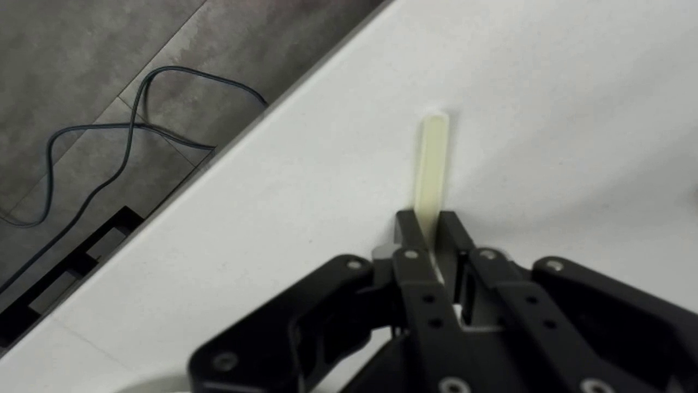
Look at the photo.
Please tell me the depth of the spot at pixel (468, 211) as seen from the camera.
17.2 cm

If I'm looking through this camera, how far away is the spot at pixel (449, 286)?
14.3 cm

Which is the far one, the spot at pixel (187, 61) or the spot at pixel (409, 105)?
the spot at pixel (187, 61)

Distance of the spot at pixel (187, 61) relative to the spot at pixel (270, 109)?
91.3 cm

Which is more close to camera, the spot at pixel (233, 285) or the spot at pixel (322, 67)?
the spot at pixel (322, 67)

